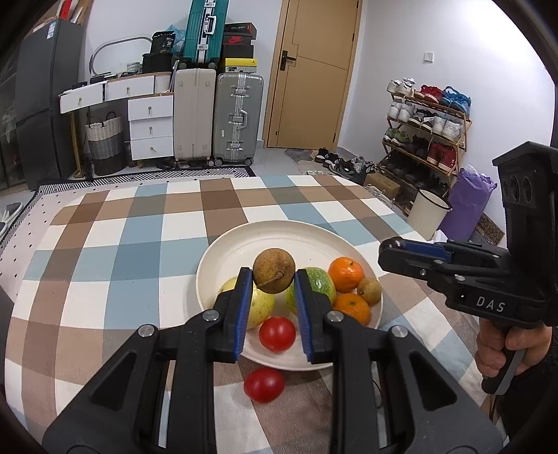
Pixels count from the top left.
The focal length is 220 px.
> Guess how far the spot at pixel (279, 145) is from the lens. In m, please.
Around 2.51 meters
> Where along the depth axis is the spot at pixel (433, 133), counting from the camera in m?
Around 1.22 meters
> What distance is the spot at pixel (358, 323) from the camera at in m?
Around 0.07 meters
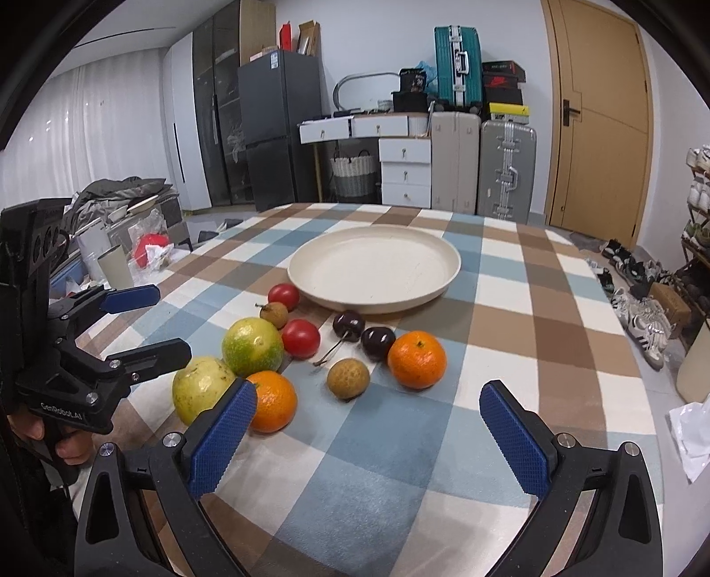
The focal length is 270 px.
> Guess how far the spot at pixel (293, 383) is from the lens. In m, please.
Around 0.23 meters
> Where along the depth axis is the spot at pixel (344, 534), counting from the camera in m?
Around 0.12 meters
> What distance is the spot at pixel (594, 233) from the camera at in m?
Around 1.83 meters
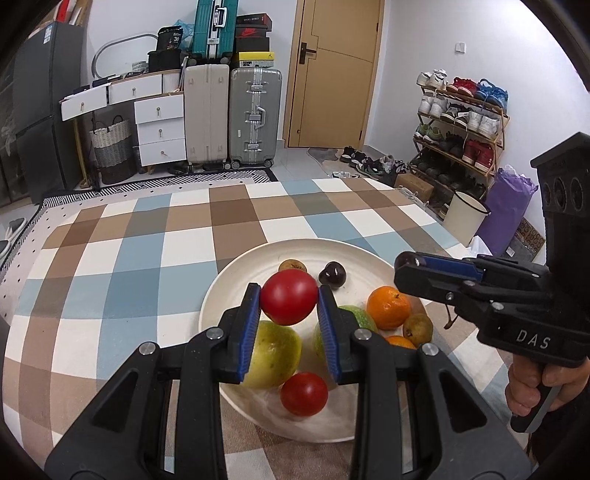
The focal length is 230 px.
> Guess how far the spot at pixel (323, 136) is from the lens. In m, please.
Around 2.41 meters
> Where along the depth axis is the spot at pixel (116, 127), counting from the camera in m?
Around 1.27 meters
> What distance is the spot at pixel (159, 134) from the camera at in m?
Around 1.43 meters
